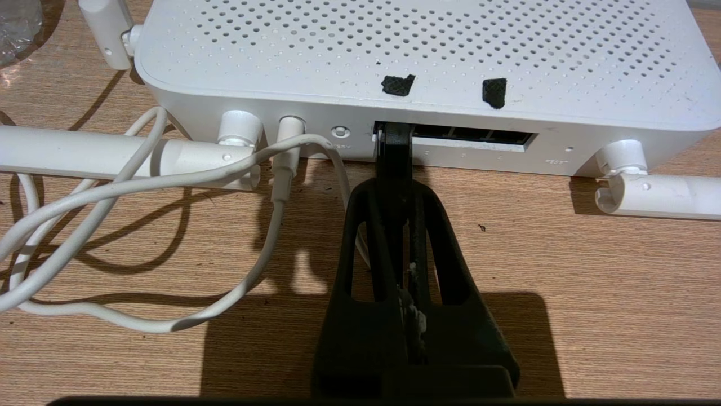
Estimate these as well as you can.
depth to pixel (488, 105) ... 12 cm
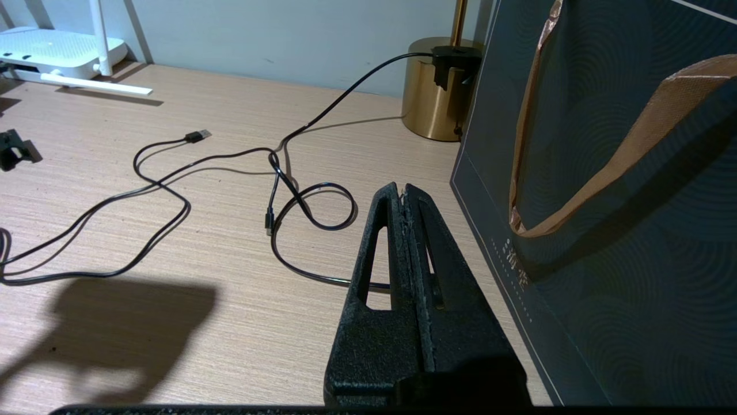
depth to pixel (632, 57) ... 19 cm
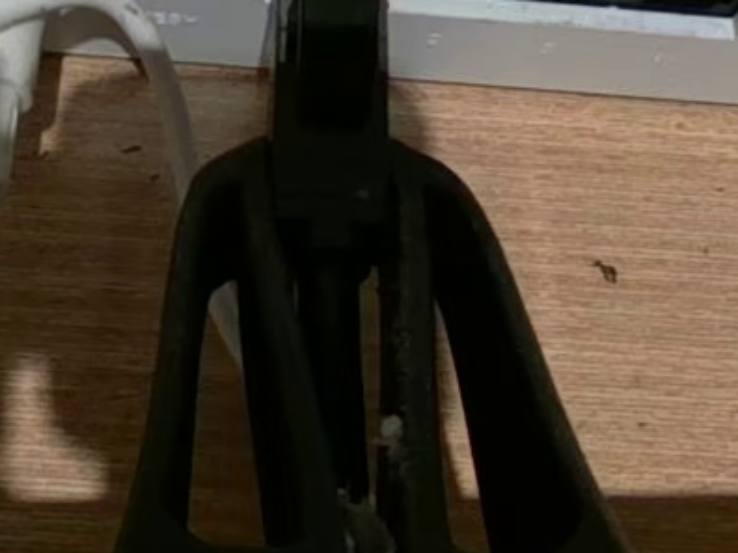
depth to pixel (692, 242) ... 16 cm
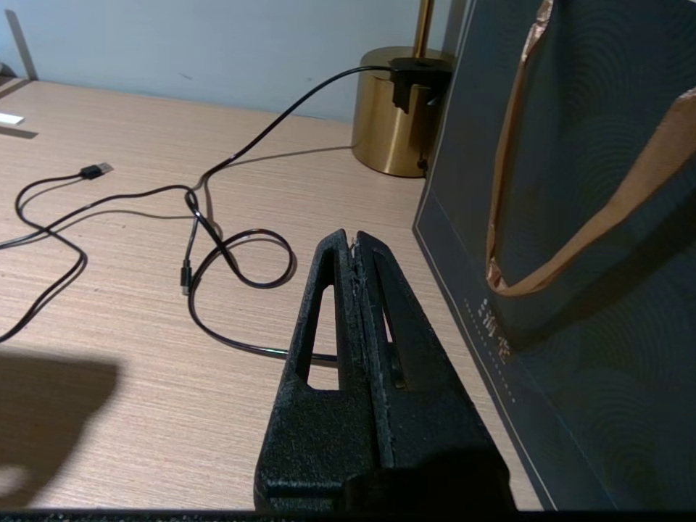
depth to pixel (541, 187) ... 27 cm
